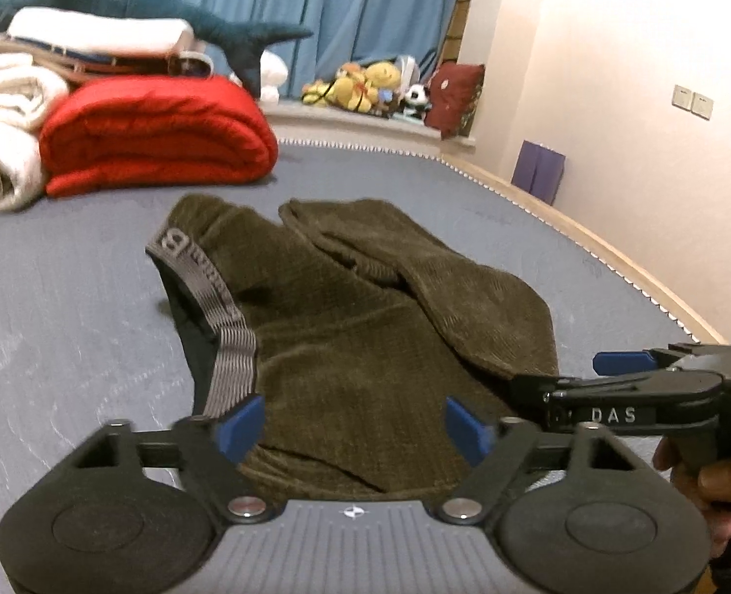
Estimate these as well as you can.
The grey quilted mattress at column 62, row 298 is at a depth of 15 inches.
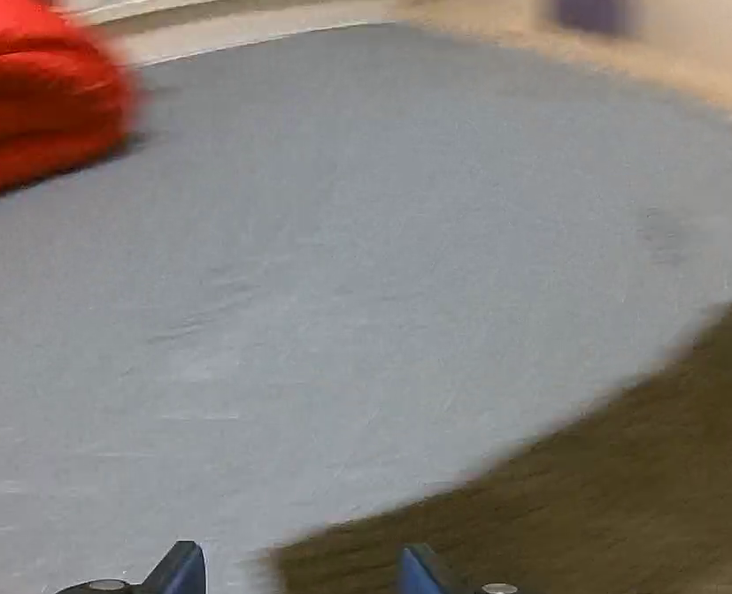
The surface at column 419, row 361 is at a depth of 16 inches.
